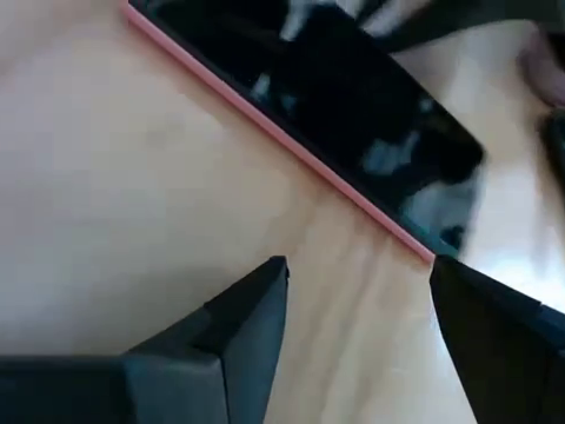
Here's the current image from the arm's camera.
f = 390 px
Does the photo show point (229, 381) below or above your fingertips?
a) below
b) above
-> a
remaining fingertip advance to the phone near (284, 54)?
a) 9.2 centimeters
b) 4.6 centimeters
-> b
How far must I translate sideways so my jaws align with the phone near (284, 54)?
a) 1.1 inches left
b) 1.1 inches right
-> a
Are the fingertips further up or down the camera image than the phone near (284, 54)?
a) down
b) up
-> a
